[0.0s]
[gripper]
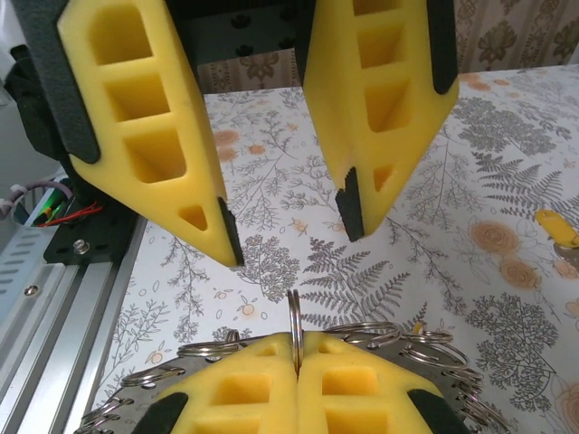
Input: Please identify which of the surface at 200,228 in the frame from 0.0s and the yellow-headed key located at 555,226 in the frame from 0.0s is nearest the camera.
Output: the surface at 200,228 in the frame from 0.0s
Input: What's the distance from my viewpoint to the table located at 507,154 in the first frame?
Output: approximately 0.40 m
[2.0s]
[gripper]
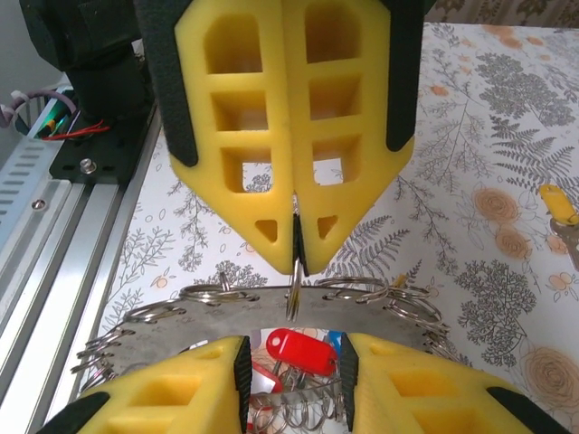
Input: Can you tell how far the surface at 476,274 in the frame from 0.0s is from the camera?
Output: approximately 0.28 m
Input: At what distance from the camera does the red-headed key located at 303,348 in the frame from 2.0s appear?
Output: approximately 0.22 m
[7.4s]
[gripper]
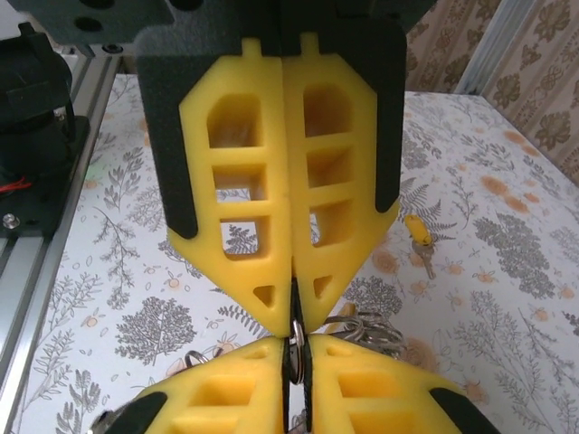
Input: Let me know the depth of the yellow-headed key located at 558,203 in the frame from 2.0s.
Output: approximately 0.32 m
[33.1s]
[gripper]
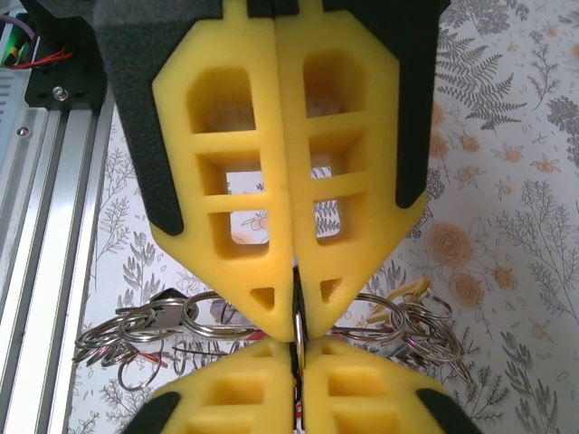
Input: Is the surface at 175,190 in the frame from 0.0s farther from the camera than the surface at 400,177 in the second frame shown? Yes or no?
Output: no
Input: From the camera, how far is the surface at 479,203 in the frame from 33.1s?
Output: approximately 0.33 m
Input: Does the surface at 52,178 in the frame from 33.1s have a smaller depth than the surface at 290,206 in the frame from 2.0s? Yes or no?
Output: no
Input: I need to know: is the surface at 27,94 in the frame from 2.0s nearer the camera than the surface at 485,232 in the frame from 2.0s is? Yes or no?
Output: no
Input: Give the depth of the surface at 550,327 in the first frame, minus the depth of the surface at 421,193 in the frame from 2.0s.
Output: -0.08 m
